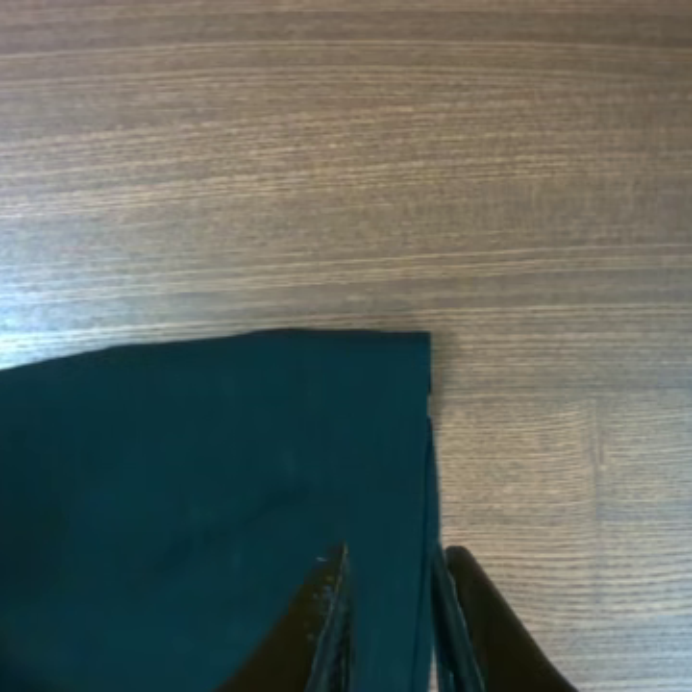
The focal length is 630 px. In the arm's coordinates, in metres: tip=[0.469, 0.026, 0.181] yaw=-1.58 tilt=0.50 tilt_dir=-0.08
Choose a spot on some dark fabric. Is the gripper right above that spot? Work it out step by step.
Dark fabric: at (72, 512)
Spot straight below the gripper: (389, 450)
Gap right in the picture ≈ -0.143 m
Gap up in the picture ≈ -0.028 m
Picture right, in the arm's axes = (cos(yaw), sin(yaw)) = (cos(-1.58), sin(-1.58)) = (-0.009, -1.000)
Picture up, in the arm's axes = (-sin(yaw), cos(yaw)) = (1.000, -0.009)
Move = gap right × picture right + gap up × picture up = -0.143 × (-0.009, -1.000) + (-0.028) × (1.000, -0.009) = (-0.027, 0.143) m
Target = tip + move = (0.469, 0.026) + (-0.027, 0.143) = (0.442, 0.169) m
Length of the move = √((-0.027)² + 0.143²) = 0.146 m
Lined up (within 0.02 m)? 0.146 ≥ 0.02, so no
